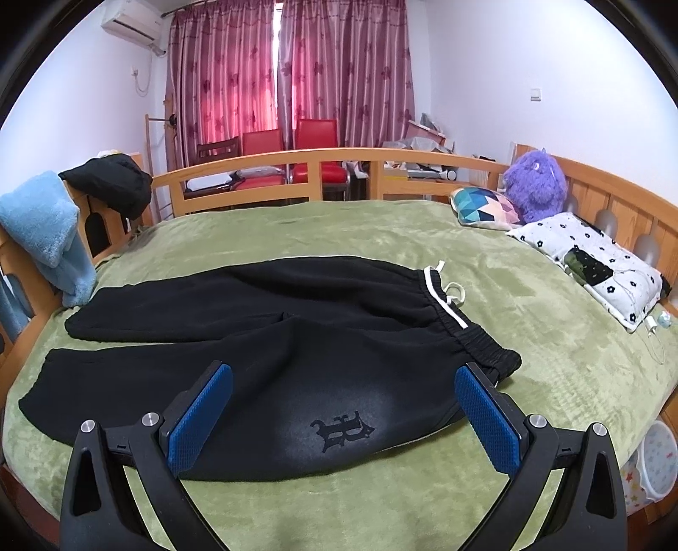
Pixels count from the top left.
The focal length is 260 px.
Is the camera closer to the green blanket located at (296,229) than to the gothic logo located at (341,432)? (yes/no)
No
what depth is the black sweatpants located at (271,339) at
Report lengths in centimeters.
35.7 cm
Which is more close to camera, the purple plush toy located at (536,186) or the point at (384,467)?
The point at (384,467)
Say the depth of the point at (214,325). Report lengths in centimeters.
41.0 cm
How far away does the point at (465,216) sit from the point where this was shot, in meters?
0.926 m
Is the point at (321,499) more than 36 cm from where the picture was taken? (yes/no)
No
